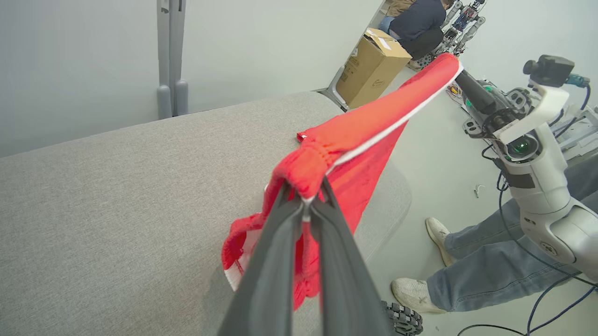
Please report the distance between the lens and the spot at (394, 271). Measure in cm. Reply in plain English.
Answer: Seen from the camera, the spot at (394, 271) lies at a depth of 87.3 centimetres.
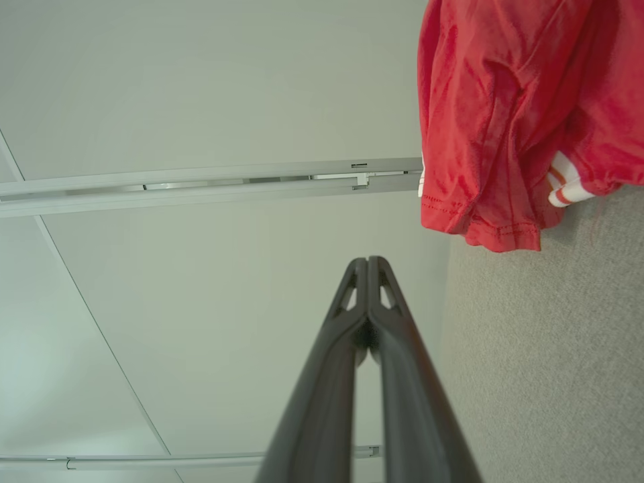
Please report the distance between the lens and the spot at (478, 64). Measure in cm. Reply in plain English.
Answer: Seen from the camera, the spot at (478, 64) lies at a depth of 12.2 centimetres.
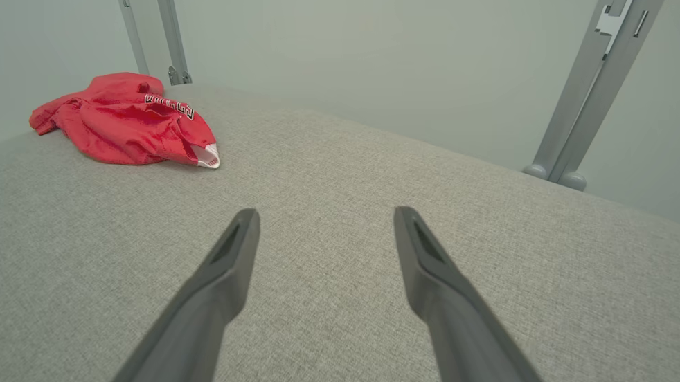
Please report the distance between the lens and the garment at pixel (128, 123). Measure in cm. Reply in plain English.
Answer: Seen from the camera, the garment at pixel (128, 123) lies at a depth of 32.2 centimetres.
